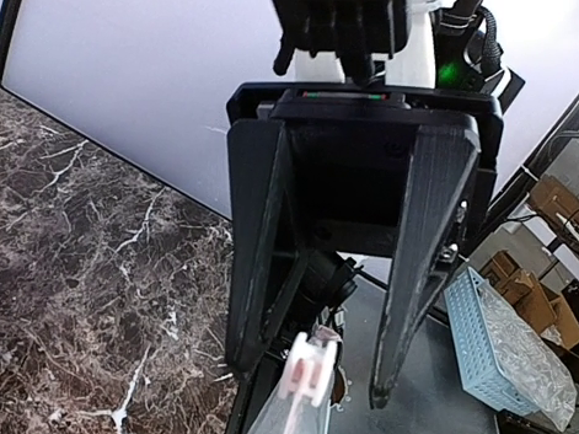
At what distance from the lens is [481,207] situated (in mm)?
155

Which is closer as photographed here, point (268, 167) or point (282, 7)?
point (282, 7)

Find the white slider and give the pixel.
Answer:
[310, 366]

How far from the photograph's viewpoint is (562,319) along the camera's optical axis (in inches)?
114.64

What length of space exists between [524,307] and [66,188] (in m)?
3.37

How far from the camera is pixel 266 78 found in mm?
679

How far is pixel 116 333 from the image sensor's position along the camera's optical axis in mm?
447

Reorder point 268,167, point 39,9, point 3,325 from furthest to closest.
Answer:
point 39,9 > point 3,325 > point 268,167

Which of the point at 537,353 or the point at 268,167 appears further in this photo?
the point at 537,353

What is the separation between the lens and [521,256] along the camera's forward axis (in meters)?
3.30

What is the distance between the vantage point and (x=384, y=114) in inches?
5.15

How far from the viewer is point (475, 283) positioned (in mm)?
825

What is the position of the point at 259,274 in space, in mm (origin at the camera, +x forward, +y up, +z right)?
(118, -16, -8)

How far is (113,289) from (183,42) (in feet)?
1.40

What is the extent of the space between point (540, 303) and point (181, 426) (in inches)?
130.35

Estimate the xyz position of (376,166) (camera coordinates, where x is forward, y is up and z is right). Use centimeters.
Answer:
(14.2, 1.7, 3.0)

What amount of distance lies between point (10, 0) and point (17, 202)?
0.47 meters

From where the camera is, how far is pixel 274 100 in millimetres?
157
